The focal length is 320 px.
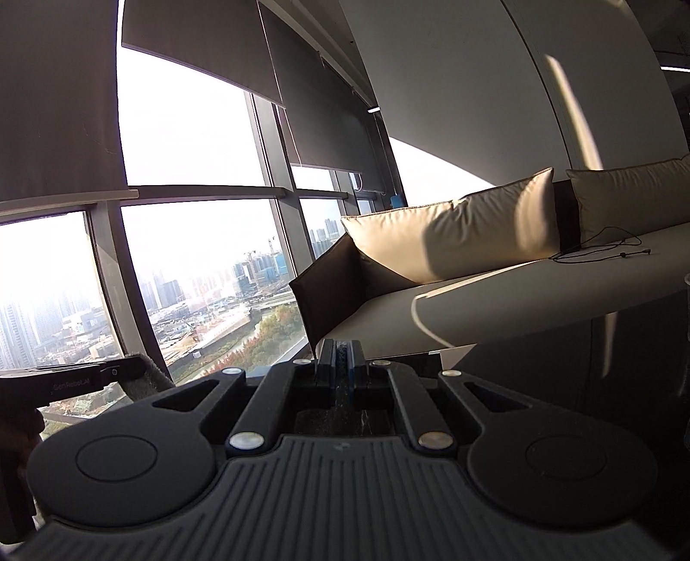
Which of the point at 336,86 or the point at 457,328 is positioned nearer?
the point at 457,328

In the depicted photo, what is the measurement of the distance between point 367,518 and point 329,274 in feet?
3.76

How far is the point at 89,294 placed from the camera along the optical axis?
3.197ft

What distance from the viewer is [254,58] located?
190.2 centimetres

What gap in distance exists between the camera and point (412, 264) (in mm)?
1321

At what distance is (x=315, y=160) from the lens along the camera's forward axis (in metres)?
2.75

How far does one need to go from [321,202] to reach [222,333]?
2.00 meters

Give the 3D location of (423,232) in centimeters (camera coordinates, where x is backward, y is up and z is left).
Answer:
(-128.8, 19.6, -32.2)

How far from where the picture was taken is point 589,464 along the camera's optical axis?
4.0 cm

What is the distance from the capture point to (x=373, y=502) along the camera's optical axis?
0.139ft

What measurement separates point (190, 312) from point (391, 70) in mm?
1652

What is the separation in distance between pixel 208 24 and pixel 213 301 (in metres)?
1.74

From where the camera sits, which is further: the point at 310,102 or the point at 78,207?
the point at 310,102

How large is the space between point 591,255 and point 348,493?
1.25 m

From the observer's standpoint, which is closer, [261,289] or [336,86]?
[261,289]

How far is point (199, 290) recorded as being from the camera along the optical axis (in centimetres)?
156.3

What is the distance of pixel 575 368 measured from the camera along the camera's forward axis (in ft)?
1.18

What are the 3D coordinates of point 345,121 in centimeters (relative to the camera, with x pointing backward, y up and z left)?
(-394.0, 212.6, 0.1)

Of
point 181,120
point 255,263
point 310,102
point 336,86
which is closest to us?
point 181,120

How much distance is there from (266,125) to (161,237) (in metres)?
1.40

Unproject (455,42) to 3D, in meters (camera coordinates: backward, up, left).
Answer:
(-1.289, 1.273, -0.592)

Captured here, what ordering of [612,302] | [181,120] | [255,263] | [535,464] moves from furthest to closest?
[255,263], [181,120], [612,302], [535,464]

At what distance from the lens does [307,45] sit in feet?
10.29
